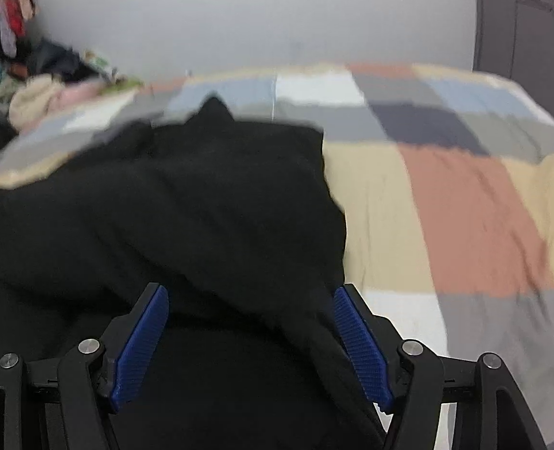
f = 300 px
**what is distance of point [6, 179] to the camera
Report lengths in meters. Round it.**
0.48

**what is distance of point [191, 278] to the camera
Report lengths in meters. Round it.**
0.17

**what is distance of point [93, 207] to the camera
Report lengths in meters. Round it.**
0.19

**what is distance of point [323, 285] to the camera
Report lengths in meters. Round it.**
0.18

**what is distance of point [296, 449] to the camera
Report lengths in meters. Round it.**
0.13

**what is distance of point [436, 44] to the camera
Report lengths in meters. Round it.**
1.25

